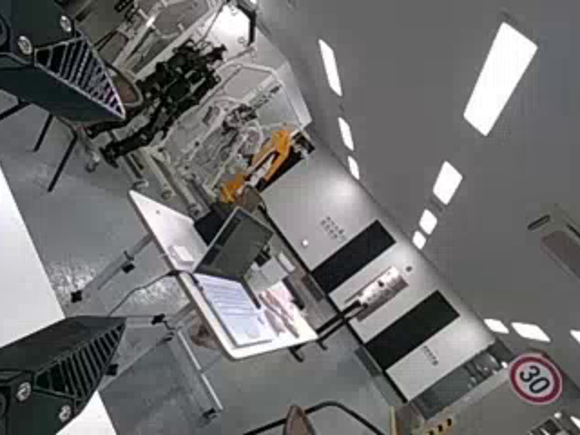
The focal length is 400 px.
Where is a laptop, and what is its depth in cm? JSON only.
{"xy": [241, 238], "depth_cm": 125.1}
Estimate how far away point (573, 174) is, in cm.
285.2
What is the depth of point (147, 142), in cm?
342.4
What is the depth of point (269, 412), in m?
2.786
